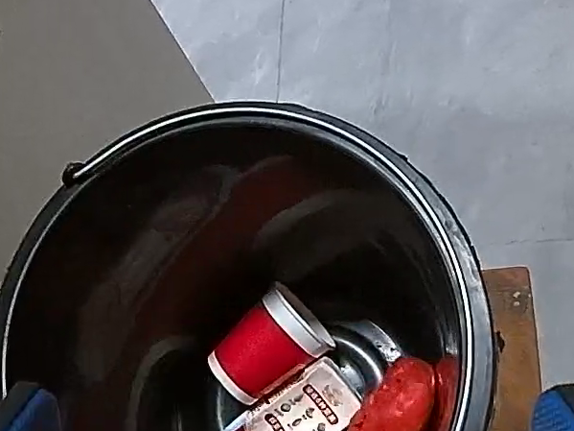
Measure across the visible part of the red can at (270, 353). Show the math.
Real size ≈ 5.9 cm
Edges: (238, 319), (292, 376)
Size in the image = sqrt((292 - 238)^2 + (376 - 319)^2) = 79 px
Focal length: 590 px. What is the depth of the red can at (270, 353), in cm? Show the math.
Distance from the camera = focal length * real size / size in the image = 590 * 5.9 / 79 = 44.1 cm
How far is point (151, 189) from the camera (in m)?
0.324
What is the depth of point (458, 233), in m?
0.241
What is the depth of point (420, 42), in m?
1.094
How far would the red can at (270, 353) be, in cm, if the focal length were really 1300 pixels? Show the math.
Distance from the camera = focal length * real size / size in the image = 1300 * 5.9 / 79 = 97.1 cm
